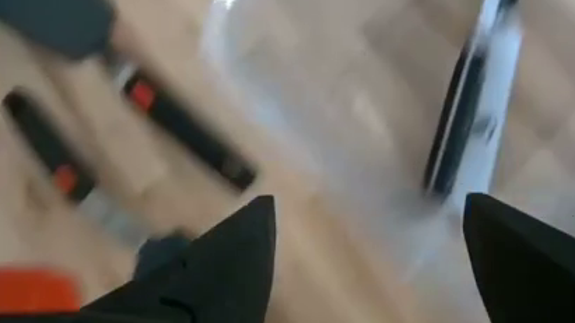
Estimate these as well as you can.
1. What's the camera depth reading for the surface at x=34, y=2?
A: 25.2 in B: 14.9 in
B
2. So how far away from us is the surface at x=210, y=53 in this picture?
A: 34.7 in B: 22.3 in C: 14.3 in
C
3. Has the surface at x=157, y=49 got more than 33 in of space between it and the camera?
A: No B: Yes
A
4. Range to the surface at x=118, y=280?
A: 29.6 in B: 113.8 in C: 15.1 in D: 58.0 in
C
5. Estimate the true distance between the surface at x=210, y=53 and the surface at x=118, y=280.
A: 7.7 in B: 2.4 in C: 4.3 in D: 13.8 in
A
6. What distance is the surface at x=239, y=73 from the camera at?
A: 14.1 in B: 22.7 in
A
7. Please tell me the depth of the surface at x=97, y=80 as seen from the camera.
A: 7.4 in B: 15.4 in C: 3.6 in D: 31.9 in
B
